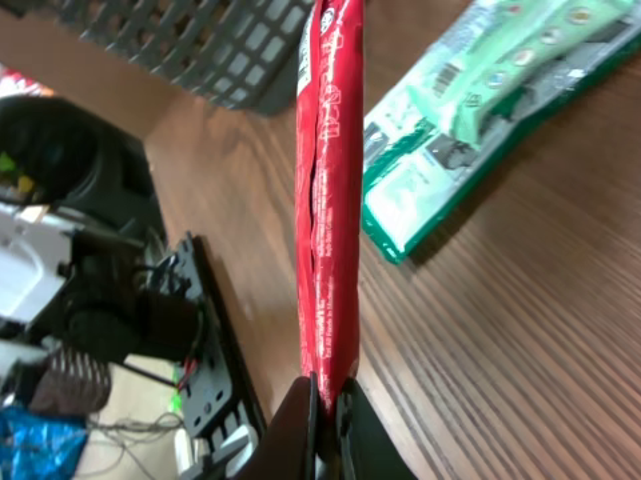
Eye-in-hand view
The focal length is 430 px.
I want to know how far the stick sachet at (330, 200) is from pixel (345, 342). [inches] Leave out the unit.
1.1

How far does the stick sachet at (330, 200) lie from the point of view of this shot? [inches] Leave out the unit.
3.5

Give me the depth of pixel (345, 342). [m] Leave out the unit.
0.088

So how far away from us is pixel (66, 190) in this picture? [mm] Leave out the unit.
1503

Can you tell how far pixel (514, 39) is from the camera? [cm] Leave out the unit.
26.0

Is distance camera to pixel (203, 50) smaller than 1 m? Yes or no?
yes

